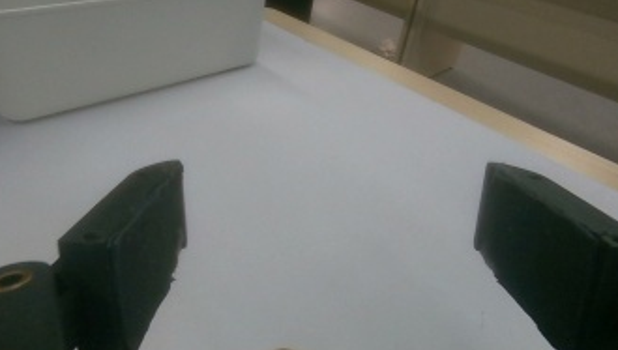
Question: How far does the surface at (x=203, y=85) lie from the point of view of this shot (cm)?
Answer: The depth is 41.3 cm.

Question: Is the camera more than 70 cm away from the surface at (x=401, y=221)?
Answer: Nope

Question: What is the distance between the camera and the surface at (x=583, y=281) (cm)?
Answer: 7.1 cm or so.

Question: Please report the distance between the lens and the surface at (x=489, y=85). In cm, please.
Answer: Roughly 217.0 cm.

